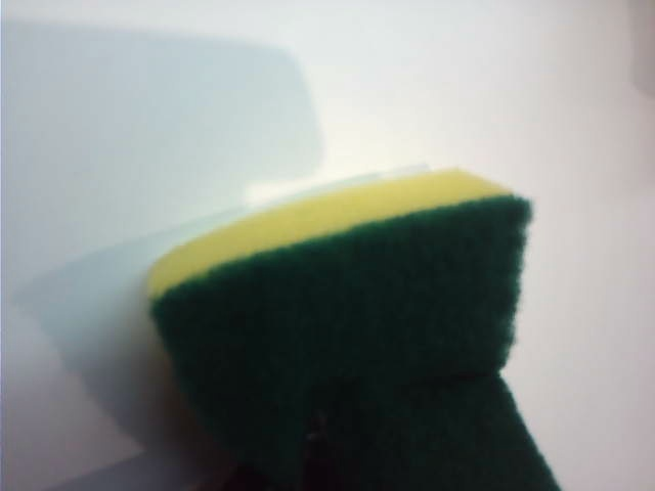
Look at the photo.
1. Would the spot at (163, 330) be more than 10 cm from the camera in this shot? True or false?
false
2. Is the spot at (57, 286) in excess of 4 cm from the lens? True or false?
true
3. So how far away from us is the spot at (156, 105) in this picture?
8.4 cm
4. How far back from the lens is the spot at (399, 231)?
7.5 cm
5. Distance from the spot at (268, 276) to the spot at (163, 330)?
1.8 cm
6. Tell me the distance from the viewpoint to the spot at (268, 276).
7.1 cm
7. Compute the depth of the spot at (111, 217) in camera coordinates.
8.2 cm
8. Tell me the distance from the viewpoint to the spot at (151, 136).
8.4 cm
